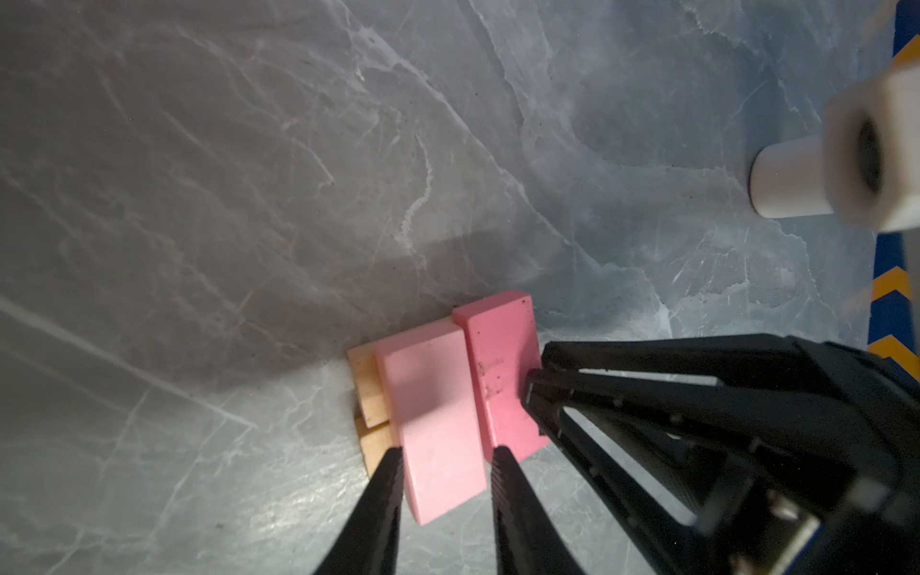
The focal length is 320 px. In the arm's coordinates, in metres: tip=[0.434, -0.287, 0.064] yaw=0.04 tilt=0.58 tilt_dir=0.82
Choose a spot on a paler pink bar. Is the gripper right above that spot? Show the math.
Paler pink bar: at (423, 362)
Where the gripper would land: (423, 437)
Gap right in the picture ≈ 0.000 m
Gap up in the picture ≈ 0.025 m
Picture right, in the arm's axes = (cos(yaw), sin(yaw)) = (cos(0.04), sin(0.04)) = (0.999, 0.040)
Picture up, in the arm's axes = (-sin(yaw), cos(yaw)) = (-0.040, 0.999)
Move = gap right · picture right + gap up · picture up = 0.000 · (0.999, 0.040) + 0.025 · (-0.040, 0.999) = (-0.001, 0.025) m
Goal = tip + move = (0.434, -0.287) + (-0.001, 0.025) = (0.433, -0.262) m
Distance to move = √((-0.001)² + 0.025²) = 0.025 m
Lined up (within 0.02 m)? 0.025 ≥ 0.02, so no
